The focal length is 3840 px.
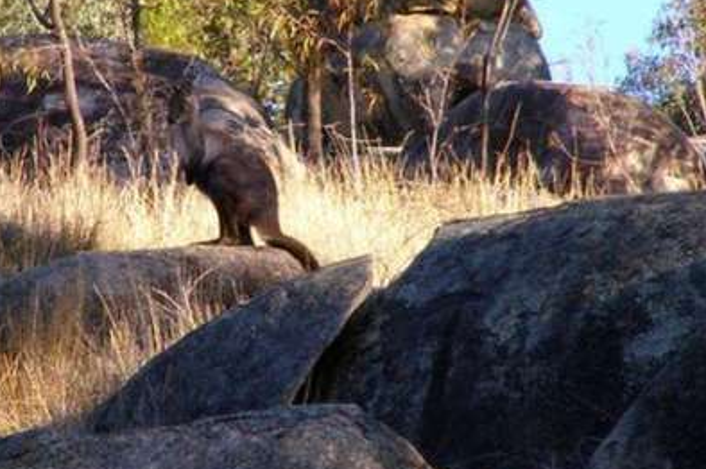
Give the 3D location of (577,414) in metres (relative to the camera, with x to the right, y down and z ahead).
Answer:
(0.52, 0.41, 8.83)

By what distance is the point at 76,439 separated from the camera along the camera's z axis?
817cm

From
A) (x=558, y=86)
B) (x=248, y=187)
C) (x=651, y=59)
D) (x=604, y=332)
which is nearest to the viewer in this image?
(x=604, y=332)

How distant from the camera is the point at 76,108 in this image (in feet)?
97.2

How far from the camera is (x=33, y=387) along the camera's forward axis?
50.1 feet

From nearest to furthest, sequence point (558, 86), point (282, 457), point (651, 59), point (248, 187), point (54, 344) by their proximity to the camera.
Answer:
point (282, 457)
point (54, 344)
point (248, 187)
point (558, 86)
point (651, 59)

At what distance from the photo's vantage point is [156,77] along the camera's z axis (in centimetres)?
3326

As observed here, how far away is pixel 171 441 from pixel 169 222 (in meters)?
15.9

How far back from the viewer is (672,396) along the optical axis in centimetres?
735

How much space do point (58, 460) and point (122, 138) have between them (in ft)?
78.2

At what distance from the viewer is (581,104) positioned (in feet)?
107

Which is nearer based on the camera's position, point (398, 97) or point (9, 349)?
point (9, 349)

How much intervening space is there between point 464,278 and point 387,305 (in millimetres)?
454

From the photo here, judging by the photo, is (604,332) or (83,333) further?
(83,333)

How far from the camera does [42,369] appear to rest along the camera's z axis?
1614 centimetres

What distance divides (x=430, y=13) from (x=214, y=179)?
111 feet

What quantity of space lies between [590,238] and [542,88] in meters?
24.3

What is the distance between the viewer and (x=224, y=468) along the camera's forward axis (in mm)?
7626

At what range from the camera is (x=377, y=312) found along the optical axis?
1036 centimetres

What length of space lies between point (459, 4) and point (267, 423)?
47.6m

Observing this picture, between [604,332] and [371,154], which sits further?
[371,154]

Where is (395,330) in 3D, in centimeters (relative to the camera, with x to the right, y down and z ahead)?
(11, 25, 1005)

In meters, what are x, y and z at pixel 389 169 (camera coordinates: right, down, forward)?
(0.29, -0.52, 30.51)
